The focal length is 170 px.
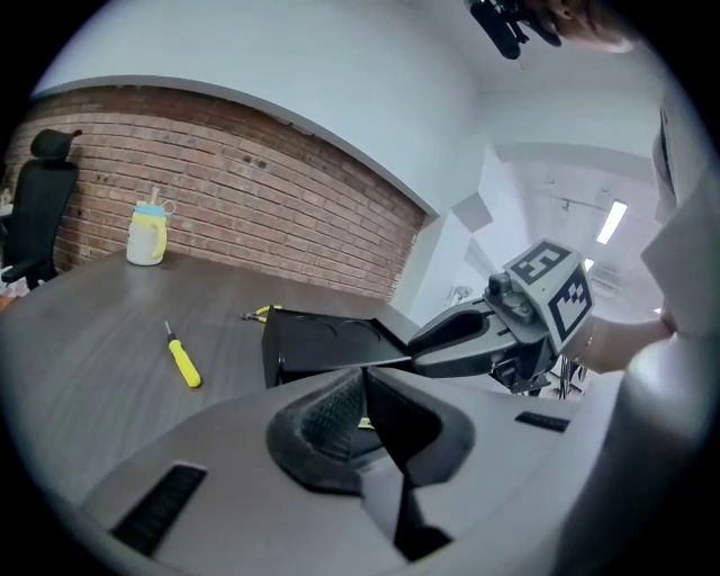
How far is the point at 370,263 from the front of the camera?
1.06m

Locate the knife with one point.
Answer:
(366,423)

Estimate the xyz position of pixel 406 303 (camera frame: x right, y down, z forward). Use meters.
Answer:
(0.319, 0.115, 1.152)

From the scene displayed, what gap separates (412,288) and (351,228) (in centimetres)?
57.1

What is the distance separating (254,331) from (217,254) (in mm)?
583

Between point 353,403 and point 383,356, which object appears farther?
point 383,356

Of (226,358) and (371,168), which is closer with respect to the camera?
(226,358)

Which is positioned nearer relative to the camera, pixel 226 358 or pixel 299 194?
pixel 226 358

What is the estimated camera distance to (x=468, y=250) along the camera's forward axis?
161.9 centimetres

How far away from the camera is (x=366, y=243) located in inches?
39.17

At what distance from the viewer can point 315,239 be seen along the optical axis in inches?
32.93

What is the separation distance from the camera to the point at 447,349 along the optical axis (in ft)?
0.48

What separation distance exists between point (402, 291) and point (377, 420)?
1.15 meters

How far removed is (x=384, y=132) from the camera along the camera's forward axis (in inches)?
26.29

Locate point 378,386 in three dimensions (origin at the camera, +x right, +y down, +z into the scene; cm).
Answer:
(1.0, 5.8, 9.0)

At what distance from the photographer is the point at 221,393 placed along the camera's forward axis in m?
0.16

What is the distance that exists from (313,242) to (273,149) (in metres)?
0.48

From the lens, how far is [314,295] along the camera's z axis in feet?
2.09
